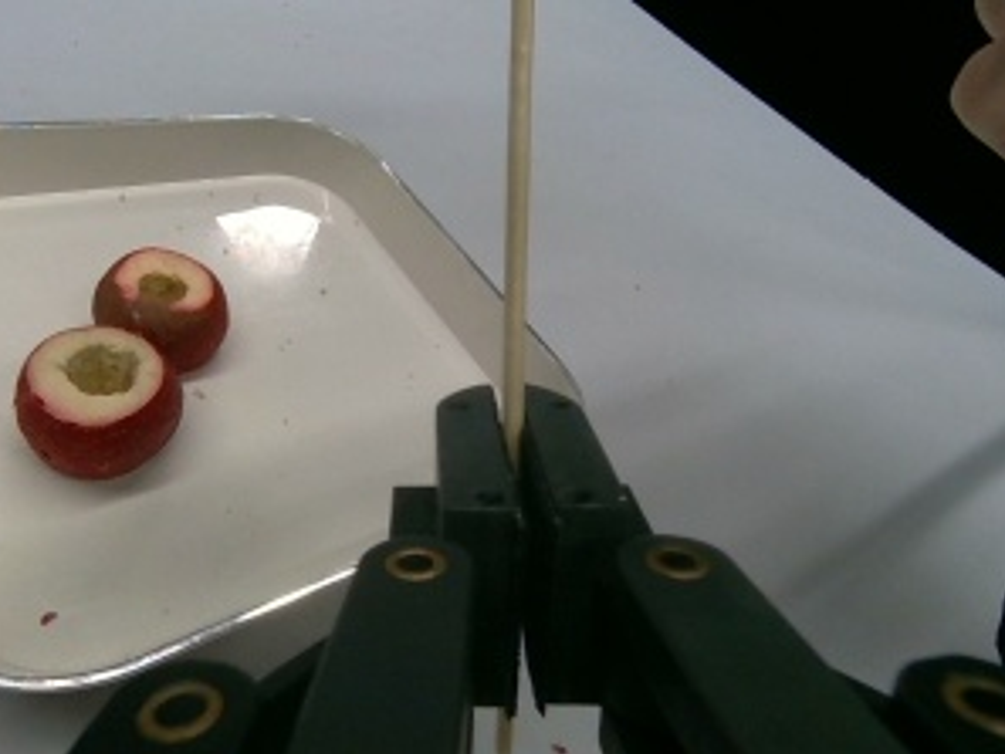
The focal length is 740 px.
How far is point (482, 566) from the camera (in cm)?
7.6
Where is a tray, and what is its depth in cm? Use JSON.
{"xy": [49, 579], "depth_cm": 13.5}
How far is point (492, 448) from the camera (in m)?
0.086
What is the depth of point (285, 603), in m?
0.130
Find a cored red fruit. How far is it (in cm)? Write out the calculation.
Position in the image: (99, 393)
Edges: (40, 344), (150, 454)
Size in pixels = sqrt((150 - 40)**2 + (454 - 344)**2) = 156 px
Physical size ~ 3.0 cm
Distance = focal length * physical size / size in pixels = 740 * 3.0 / 156 = 14.2 cm
